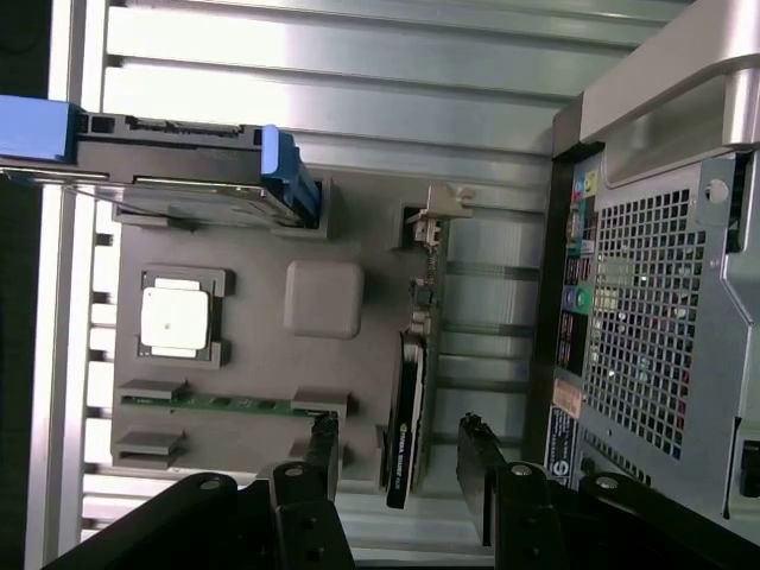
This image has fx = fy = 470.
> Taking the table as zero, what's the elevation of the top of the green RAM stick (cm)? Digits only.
3.3
